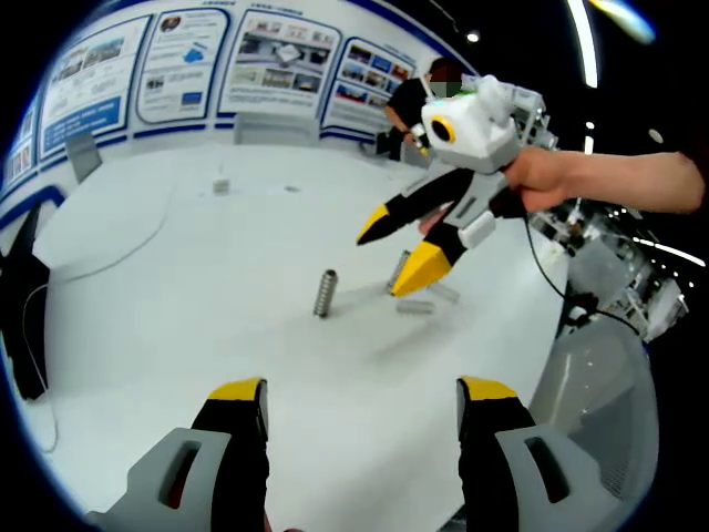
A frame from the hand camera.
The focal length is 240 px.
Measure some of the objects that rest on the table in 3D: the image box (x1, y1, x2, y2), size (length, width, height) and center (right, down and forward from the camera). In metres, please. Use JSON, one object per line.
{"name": "metal spring", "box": [314, 269, 338, 318], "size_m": [0.013, 0.012, 0.056], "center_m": [-0.030, 0.031, 0.228]}

